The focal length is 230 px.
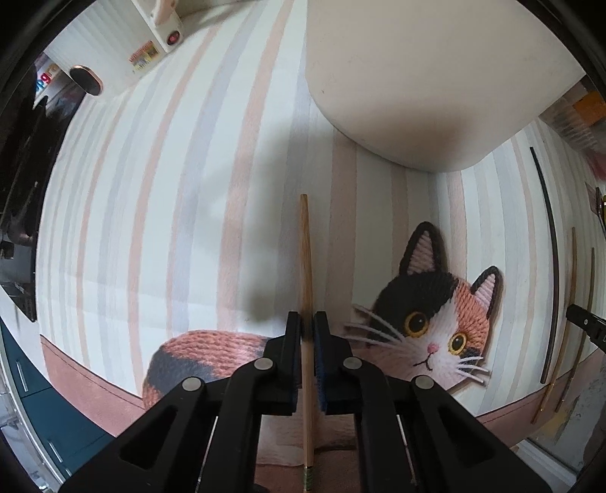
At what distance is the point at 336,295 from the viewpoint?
13.0cm

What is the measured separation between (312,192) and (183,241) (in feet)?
0.287

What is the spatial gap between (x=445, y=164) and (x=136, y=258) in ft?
0.725

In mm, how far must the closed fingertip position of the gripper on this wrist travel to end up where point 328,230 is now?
51

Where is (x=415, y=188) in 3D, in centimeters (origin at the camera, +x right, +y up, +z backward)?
(7.1, 4.4, -13.2)

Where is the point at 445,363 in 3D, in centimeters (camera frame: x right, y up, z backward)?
(9.5, -7.3, -12.5)

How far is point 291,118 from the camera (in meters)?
0.137

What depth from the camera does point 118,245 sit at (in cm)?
13.4

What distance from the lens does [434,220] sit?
131 mm

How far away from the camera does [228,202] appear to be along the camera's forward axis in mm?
134

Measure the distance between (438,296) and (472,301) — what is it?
3.2 centimetres

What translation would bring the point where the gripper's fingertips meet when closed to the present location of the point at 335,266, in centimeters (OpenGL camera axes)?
(1.7, 3.0, 0.0)

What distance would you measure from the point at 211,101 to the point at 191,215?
3.79 inches

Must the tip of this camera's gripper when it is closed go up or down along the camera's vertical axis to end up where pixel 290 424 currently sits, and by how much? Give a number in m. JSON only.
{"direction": "down", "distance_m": 0.077}

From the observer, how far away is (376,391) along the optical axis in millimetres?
62

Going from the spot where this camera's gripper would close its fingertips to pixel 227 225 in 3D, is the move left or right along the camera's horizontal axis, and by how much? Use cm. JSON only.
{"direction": "left", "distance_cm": 4.8}

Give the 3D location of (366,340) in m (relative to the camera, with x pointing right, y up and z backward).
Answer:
(0.036, -0.050, -0.128)

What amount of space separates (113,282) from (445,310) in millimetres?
242

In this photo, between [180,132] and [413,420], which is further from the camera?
[180,132]

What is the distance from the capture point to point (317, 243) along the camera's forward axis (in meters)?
0.132

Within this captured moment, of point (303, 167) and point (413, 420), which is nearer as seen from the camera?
point (413, 420)

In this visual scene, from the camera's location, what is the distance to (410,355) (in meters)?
0.126

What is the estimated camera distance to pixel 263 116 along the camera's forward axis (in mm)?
138

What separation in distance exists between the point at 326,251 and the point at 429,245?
0.217 ft
